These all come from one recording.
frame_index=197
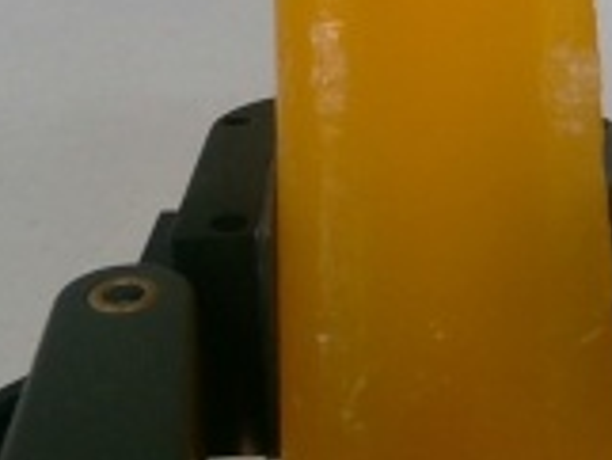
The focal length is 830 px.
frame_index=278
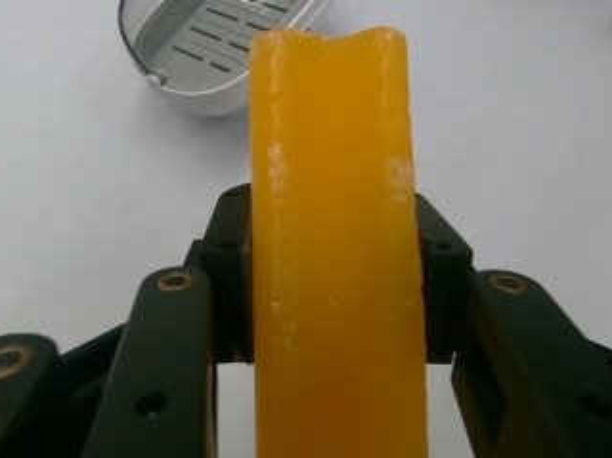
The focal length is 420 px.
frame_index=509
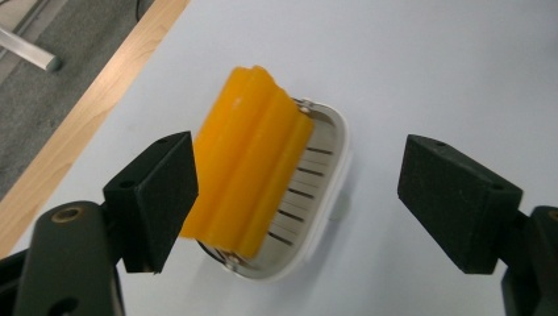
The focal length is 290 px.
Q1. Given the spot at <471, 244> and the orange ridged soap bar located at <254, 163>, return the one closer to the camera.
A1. The spot at <471, 244> is closer to the camera.

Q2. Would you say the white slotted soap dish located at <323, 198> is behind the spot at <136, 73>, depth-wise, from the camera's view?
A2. no

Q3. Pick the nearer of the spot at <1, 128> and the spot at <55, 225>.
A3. The spot at <55, 225> sits closer.

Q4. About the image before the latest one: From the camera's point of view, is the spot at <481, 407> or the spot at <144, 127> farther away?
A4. The spot at <144, 127> is deeper.

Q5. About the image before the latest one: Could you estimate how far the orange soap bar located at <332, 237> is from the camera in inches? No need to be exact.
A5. Depth: 3 in.

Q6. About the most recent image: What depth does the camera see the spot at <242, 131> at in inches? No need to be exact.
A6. Estimated at 7 in.

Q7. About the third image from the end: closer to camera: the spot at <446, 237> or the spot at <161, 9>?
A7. Looks like the spot at <446, 237>.

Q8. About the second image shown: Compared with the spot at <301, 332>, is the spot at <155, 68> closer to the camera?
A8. no

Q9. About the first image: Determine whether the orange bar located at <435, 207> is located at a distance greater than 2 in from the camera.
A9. yes

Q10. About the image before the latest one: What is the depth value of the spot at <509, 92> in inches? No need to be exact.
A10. It's about 11 in away.

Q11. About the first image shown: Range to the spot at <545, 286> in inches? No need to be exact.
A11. I'd say 3 in.

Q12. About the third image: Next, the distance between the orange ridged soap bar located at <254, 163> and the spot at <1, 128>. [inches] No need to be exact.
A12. I get 56 in.

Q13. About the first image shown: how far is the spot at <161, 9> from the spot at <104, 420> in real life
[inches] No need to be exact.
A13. Around 6 in, point to point.

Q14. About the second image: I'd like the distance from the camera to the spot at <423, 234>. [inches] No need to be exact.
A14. It's roughly 3 in from the lens.

